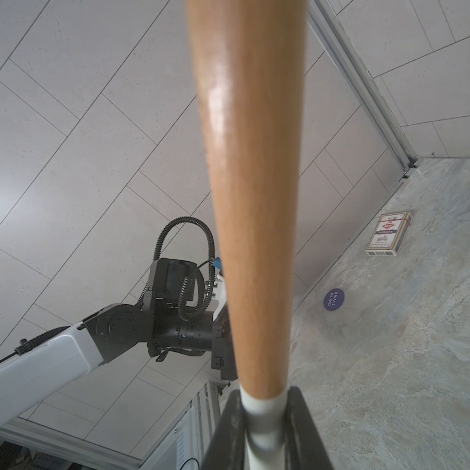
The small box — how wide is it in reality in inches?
2.3
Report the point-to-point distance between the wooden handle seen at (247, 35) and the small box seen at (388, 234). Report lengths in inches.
22.2
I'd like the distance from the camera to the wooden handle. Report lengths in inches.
1.4
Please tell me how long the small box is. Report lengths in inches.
3.7
